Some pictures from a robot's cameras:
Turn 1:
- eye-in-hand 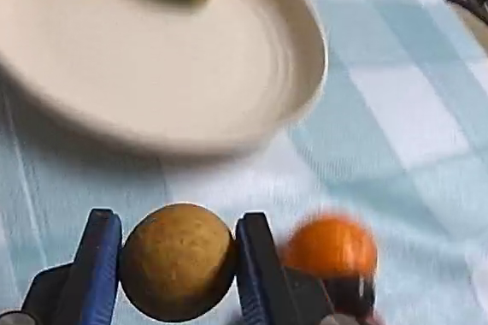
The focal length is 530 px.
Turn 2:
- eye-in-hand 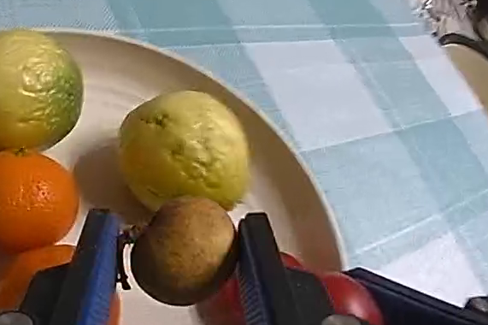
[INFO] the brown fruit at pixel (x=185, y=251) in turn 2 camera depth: 11.4 cm
